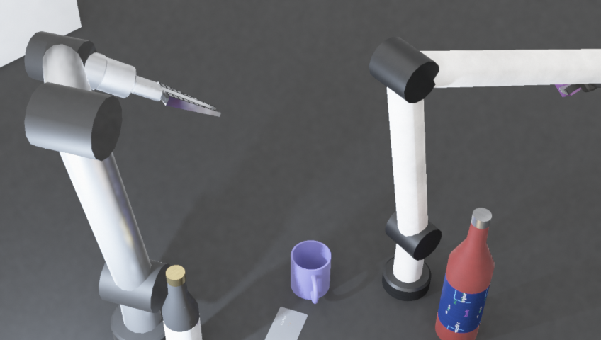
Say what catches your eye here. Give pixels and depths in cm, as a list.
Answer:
- mug (307, 278): 157.4 cm

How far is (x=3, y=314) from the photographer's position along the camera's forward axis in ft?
5.187

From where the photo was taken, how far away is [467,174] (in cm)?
186.7

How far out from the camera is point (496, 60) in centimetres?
126.9

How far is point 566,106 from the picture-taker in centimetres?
204.0

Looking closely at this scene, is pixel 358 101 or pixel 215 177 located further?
pixel 358 101

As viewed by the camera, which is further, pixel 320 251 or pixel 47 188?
pixel 47 188

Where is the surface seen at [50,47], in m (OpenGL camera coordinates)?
(-0.431, 0.212, -1.492)

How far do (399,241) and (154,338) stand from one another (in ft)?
1.513

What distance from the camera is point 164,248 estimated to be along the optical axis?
1702mm

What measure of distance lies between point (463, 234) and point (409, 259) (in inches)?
8.84

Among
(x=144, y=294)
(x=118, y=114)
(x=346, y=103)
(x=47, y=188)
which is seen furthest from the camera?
(x=346, y=103)

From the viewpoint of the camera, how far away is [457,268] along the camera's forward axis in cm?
142.2

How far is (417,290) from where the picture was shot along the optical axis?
1.594 meters

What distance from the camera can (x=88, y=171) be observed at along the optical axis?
1.166m

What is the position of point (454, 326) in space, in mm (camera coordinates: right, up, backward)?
(268, -272, -1507)

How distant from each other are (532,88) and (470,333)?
79.1 cm

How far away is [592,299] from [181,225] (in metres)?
0.809
